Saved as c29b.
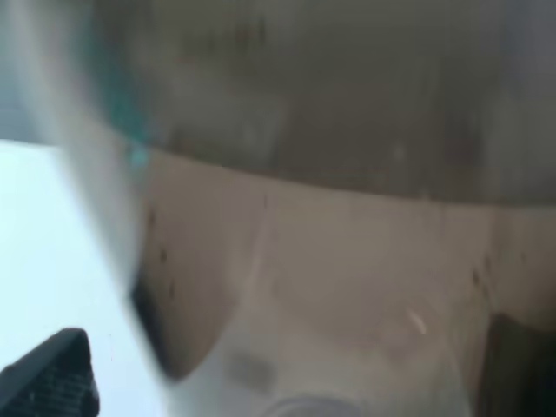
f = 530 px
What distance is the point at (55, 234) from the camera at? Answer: 26.2 centimeters.
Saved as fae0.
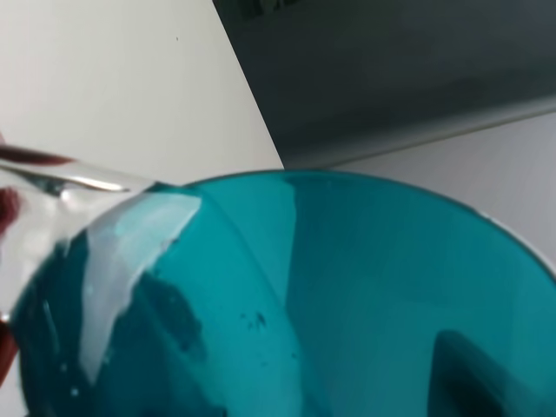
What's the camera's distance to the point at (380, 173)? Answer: 67.3 centimeters.
